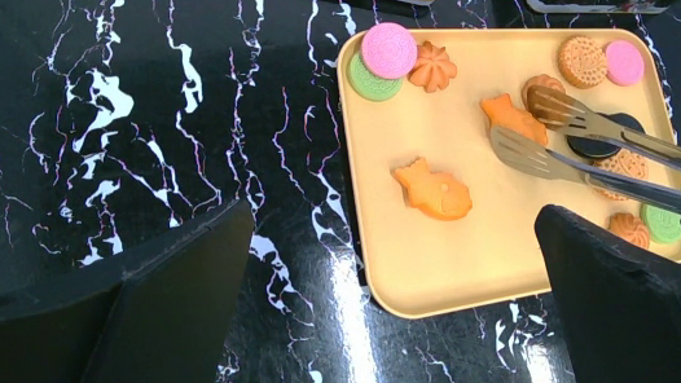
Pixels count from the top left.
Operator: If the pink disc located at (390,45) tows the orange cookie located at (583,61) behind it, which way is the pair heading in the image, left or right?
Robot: left
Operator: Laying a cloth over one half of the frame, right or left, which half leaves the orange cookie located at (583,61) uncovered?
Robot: left
